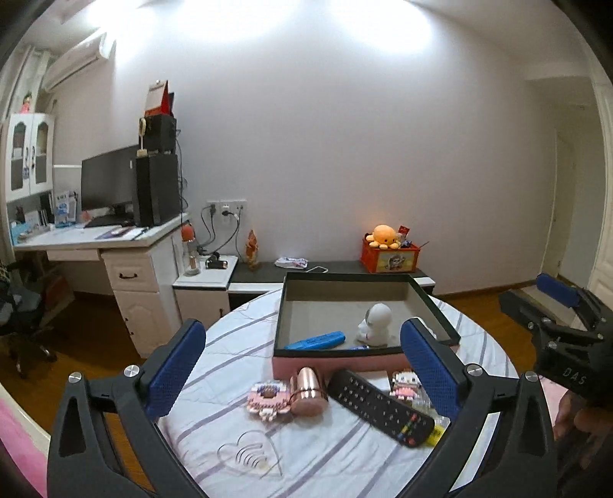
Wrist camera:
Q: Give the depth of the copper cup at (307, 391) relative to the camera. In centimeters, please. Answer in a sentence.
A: The z-distance from the camera to the copper cup at (307, 391) is 23.3 cm.
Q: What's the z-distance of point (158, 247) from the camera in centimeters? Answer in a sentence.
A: Point (158, 247) is at a depth of 92.4 cm.
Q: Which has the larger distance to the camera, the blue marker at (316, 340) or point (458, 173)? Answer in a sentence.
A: Between point (458, 173) and the blue marker at (316, 340), the one that lies farther from the camera is point (458, 173).
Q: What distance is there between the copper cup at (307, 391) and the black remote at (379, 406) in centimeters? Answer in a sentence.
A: The distance of the copper cup at (307, 391) from the black remote at (379, 406) is about 8.8 cm.
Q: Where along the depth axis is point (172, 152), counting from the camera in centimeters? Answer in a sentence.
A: From the lens, point (172, 152) is about 107.0 cm away.
